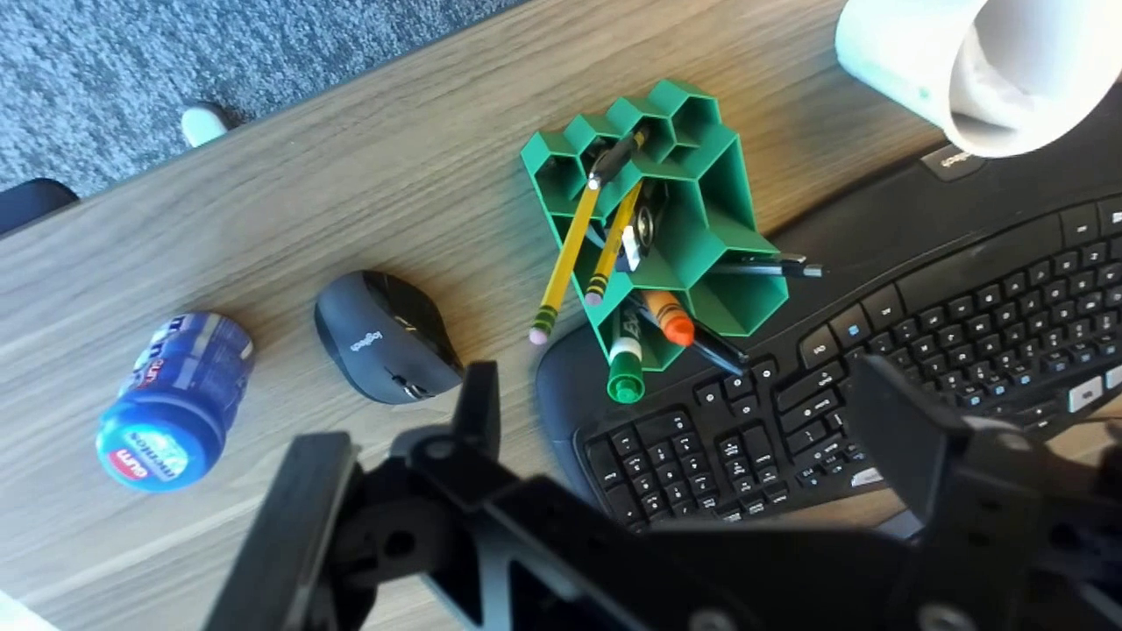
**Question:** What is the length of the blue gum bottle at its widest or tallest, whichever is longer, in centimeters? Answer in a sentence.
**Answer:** My estimate is 10.5 cm.

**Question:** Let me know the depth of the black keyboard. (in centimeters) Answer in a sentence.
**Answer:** It's about 48.6 cm away.

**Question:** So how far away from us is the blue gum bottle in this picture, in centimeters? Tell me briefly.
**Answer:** 31.7 cm, roughly.

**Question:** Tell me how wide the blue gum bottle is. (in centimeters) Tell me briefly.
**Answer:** Roughly 5.6 cm.

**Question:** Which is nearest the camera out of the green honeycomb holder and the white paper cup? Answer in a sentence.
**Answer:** The white paper cup sits closer.

